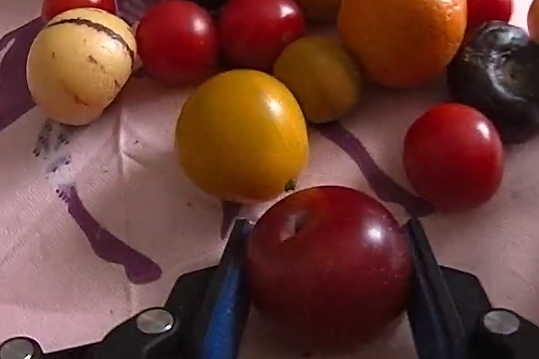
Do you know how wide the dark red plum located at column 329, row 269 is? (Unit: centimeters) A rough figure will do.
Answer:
4
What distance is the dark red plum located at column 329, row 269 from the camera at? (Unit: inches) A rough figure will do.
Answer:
4
